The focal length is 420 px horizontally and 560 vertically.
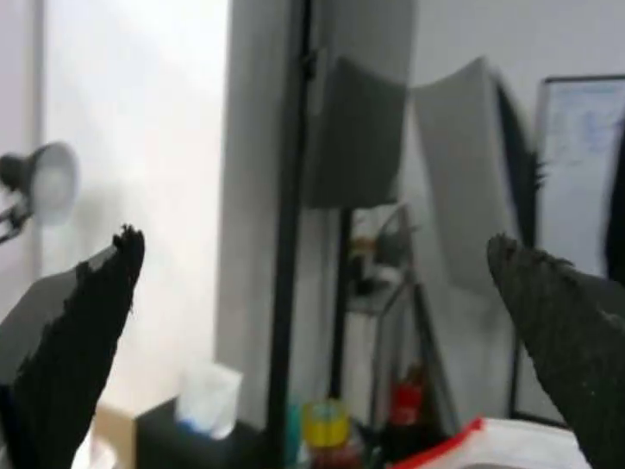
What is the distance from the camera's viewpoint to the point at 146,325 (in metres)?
0.911

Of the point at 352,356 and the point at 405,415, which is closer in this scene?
the point at 352,356

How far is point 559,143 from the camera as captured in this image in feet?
7.684

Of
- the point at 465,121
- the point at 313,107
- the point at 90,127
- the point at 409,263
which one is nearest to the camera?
the point at 313,107

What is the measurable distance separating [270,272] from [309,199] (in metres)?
0.257

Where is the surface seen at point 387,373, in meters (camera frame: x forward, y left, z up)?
(2.355, -0.414, -0.585)

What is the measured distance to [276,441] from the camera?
932 mm

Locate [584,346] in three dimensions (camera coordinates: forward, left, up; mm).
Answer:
(91, -57, -18)

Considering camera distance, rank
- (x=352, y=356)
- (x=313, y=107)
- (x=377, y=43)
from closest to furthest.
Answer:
(x=313, y=107)
(x=377, y=43)
(x=352, y=356)

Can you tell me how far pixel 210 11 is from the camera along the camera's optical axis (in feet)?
2.712

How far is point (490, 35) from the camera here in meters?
2.794

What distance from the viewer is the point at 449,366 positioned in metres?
3.098

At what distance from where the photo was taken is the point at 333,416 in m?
1.051

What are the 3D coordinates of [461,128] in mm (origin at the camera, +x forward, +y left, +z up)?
(1430, -492, 264)

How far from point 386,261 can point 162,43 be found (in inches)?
72.33

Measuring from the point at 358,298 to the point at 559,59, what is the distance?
5.915ft

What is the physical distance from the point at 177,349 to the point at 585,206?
2.334 m

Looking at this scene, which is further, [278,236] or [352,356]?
[352,356]

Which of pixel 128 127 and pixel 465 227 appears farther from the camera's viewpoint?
pixel 465 227

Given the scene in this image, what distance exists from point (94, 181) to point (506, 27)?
266.4cm

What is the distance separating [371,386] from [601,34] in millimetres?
2095

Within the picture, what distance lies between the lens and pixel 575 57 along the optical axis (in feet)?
8.593

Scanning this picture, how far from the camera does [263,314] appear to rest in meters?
1.029
